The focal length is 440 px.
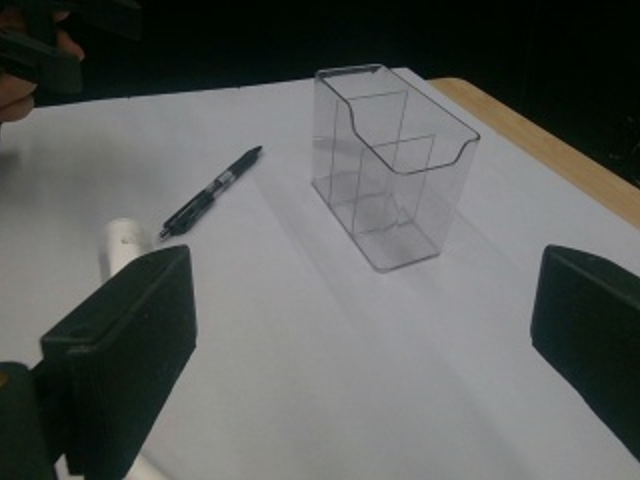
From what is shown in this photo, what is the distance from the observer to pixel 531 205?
39.9 centimetres

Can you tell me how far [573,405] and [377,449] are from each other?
0.121 meters

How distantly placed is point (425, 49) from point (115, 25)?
3.762 feet

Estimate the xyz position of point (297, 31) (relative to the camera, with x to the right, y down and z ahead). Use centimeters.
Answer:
(-5.2, -46.5, 96.3)

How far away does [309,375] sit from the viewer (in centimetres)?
25.4

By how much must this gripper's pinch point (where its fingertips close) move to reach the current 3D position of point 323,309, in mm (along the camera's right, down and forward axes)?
(-6, 40, 179)

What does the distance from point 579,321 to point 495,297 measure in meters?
0.241

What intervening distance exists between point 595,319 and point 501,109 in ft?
1.960

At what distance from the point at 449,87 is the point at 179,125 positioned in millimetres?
407

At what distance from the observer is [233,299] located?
0.292m

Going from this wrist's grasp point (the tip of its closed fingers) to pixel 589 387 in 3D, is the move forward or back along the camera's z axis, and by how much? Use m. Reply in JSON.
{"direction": "back", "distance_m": 0.031}

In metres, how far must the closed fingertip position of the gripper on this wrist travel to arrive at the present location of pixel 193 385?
0.171

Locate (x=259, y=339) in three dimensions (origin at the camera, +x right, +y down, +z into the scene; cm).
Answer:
(-3.8, 6.1, 27.0)

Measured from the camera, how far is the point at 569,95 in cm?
144.9

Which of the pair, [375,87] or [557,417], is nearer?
[557,417]

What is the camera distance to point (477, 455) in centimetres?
22.6

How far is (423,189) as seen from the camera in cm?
27.8

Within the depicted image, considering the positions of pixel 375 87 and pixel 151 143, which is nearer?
pixel 375 87

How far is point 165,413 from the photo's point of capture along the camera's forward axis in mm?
230

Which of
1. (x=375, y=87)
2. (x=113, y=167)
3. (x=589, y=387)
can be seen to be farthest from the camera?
(x=113, y=167)

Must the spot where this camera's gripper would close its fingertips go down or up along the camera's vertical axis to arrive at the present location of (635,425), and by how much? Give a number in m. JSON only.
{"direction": "down", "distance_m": 0.024}

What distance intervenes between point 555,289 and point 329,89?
0.848 ft

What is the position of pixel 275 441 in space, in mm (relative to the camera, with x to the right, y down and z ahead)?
(-23, 104, 224)

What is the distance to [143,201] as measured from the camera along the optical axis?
1.192ft

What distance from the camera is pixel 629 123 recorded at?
1510 mm

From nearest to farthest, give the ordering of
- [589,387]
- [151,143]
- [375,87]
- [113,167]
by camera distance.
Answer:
[589,387]
[375,87]
[113,167]
[151,143]

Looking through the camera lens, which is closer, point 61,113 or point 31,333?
point 31,333
